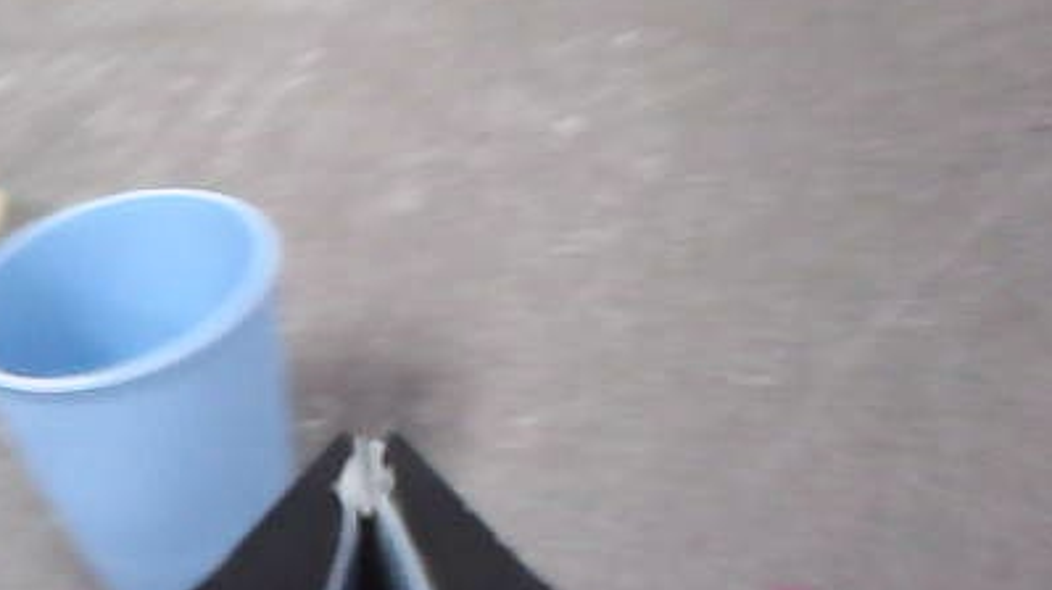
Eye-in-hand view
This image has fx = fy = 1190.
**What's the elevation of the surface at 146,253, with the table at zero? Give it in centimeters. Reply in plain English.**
It's 8.5 centimeters up.

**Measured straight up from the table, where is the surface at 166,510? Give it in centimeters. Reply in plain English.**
It's 5.3 centimeters up.

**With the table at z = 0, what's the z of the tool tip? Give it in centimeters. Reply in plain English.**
The tips are 17.5 centimeters up.

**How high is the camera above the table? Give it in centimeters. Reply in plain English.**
It's 27.1 centimeters up.

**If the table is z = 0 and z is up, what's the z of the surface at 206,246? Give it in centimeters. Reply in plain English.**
It's 8.7 centimeters up.

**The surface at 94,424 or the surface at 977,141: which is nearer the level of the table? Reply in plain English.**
The surface at 977,141 is lower.

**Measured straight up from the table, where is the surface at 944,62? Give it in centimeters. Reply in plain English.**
Its height is 0.0 centimeters.

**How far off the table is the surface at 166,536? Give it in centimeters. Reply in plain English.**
It's 4.4 centimeters up.

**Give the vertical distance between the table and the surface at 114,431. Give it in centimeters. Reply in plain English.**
Its height is 8.5 centimeters.

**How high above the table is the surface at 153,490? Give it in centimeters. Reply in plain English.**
It's 6.2 centimeters up.

